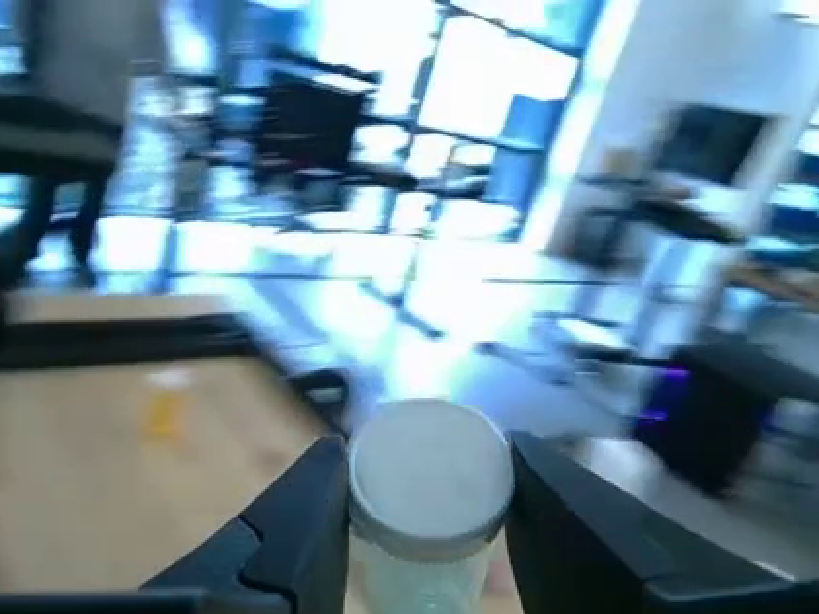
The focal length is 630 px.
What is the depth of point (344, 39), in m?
3.186
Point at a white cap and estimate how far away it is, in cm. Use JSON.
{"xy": [428, 457], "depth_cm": 10.0}
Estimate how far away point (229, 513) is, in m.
0.530
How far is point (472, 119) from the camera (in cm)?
372.0
